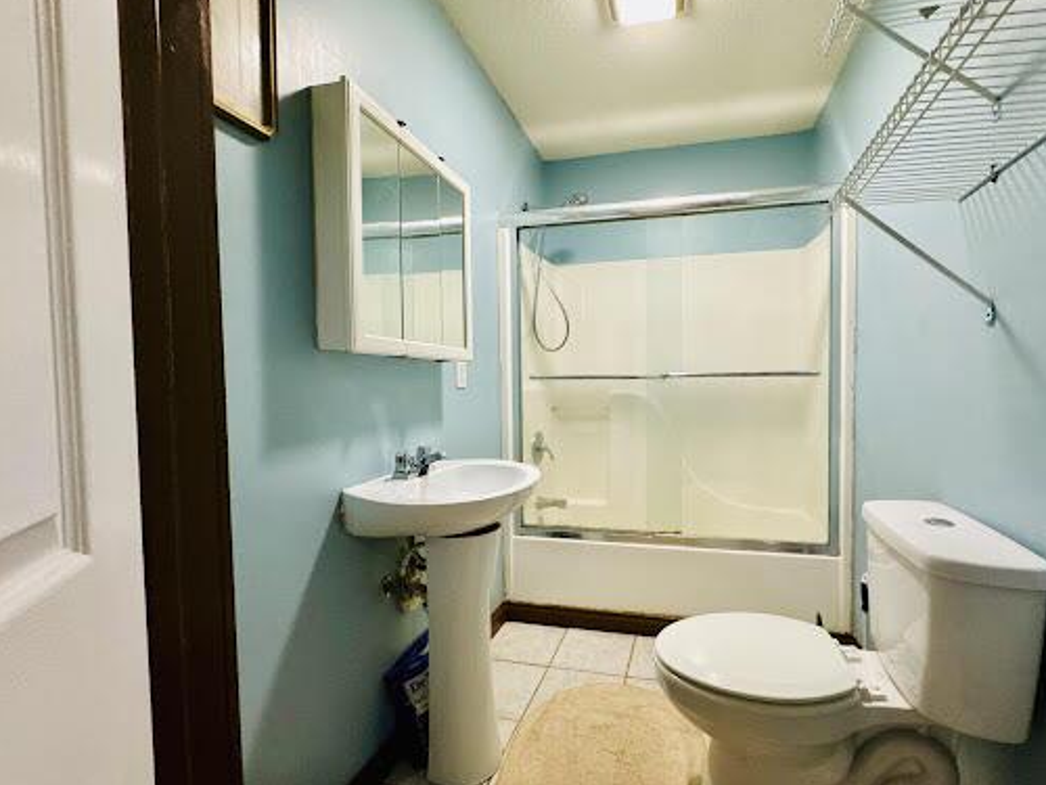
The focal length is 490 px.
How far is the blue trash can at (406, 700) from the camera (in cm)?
141.1
